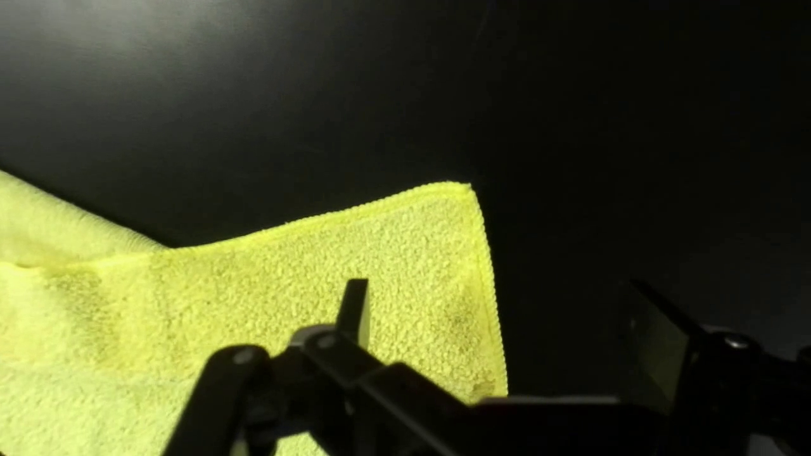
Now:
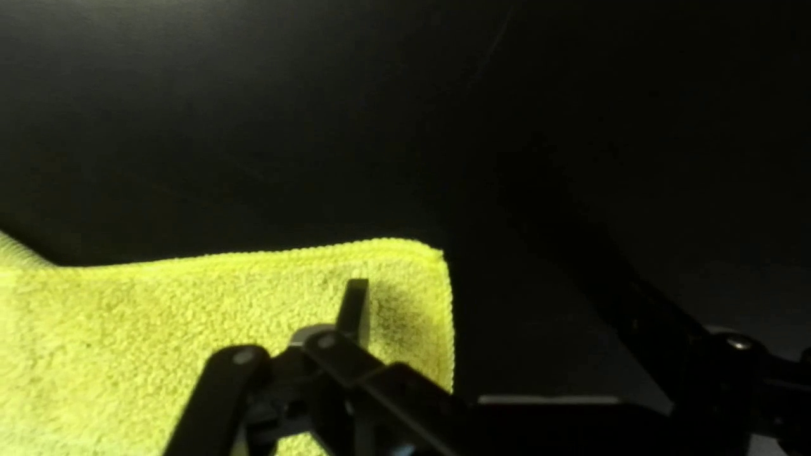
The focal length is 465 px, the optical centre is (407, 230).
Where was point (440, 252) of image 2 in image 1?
[468, 184]
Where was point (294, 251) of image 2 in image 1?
[354, 208]
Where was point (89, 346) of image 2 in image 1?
[208, 303]
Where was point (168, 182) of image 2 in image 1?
[250, 167]
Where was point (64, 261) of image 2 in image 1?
[180, 243]
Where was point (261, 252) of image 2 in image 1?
[328, 213]
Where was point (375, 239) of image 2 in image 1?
[416, 187]
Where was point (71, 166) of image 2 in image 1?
[177, 168]
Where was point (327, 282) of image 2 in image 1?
[383, 229]
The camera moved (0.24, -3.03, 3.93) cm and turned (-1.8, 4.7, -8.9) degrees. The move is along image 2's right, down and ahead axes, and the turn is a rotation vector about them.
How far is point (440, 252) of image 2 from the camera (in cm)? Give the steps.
In image 1: (468, 184)
Lens distortion: small
With the camera's turn undone = (468, 184) rotated by (1.8, -4.7, 8.9) degrees = (437, 177)
Disparity in y = 177 - 252 = -75 px
Pixels from centre = 177 - 230 = -53 px
Depth = (focal length * move down - pixels from centre * move ahead) / disparity = (465 * (-3.03) - (-53) * 3.93) / (-75) = (-1408.95 - (-208.29)) / (-75) = -1200.66 / (-75) = 16.0 cm
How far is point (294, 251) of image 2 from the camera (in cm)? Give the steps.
In image 1: (354, 208)
Lens distortion: small
With the camera's turn undone = (354, 208) rotated by (1.8, -4.7, 8.9) degrees = (320, 182)
Disparity in y = 182 - 251 = -69 px
Pixels from centre = 182 - 230 = -48 px
Depth = (focal length * move down - pixels from centre * move ahead) / disparity = (465 * (-3.03) - (-48) * 3.93) / (-69) = (-1408.95 - (-188.64)) / (-69) = -1220.31 / (-69) = 17.7 cm
